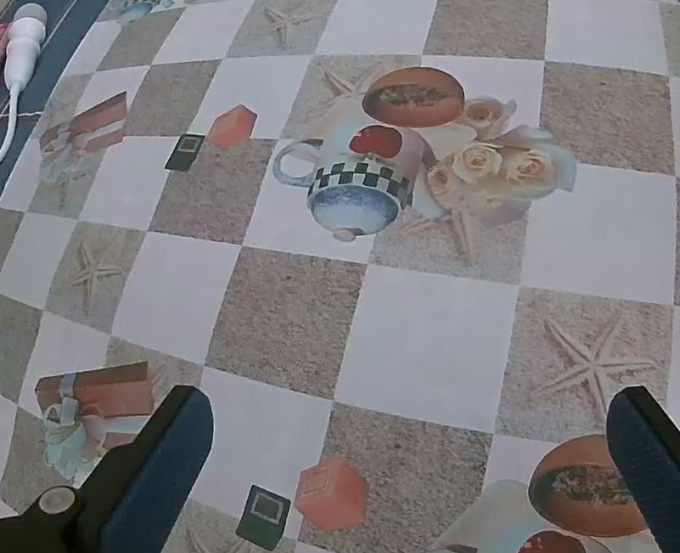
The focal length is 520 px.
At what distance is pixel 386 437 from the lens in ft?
0.66

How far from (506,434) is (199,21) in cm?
33.7

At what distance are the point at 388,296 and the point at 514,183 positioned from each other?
7.5 cm

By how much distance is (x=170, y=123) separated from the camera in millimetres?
309

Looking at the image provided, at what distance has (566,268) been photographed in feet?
0.66

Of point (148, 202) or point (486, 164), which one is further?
point (148, 202)

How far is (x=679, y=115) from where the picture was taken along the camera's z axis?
205mm

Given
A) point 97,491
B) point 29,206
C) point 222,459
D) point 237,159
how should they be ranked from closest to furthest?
point 97,491
point 222,459
point 237,159
point 29,206

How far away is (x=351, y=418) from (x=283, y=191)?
11.8 centimetres

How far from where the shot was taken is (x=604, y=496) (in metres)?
0.17

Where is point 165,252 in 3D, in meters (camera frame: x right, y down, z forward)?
(-0.095, -0.012, 0.272)

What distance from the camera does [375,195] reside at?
0.794 feet

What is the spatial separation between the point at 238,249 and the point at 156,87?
6.12 inches

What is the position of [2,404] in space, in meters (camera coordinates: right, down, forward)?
(-0.221, 0.084, 0.279)

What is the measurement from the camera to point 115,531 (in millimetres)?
70

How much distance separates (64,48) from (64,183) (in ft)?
0.58

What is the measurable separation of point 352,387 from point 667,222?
0.15 m

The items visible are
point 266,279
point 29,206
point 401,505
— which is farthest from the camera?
point 29,206

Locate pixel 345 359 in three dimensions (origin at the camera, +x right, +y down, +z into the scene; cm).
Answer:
(0.2, 3.5, 21.9)

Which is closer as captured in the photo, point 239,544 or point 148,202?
point 239,544

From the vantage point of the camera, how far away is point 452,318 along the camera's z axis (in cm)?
21.1

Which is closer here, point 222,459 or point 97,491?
point 97,491

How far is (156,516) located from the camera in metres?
0.09
